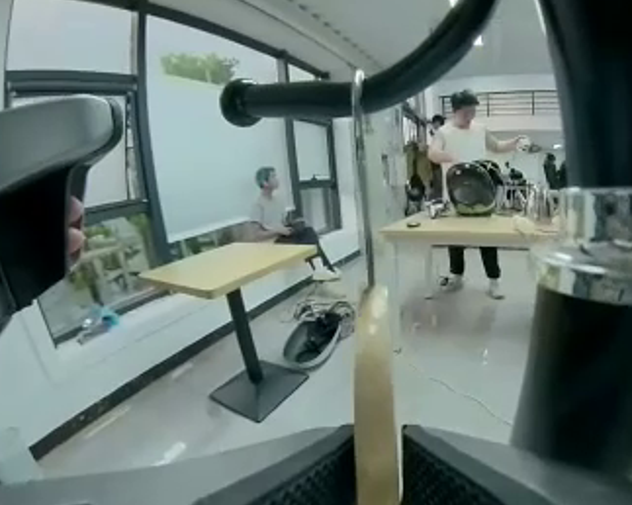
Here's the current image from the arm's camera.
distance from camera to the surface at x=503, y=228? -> 126 centimeters.
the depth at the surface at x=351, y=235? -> 405 centimeters.
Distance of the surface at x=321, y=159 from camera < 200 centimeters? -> No.
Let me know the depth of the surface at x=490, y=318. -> 188 centimeters.
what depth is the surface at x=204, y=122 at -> 233 centimeters.
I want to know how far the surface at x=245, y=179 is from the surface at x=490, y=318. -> 239 centimeters.
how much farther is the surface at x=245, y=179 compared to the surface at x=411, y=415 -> 152 centimeters.
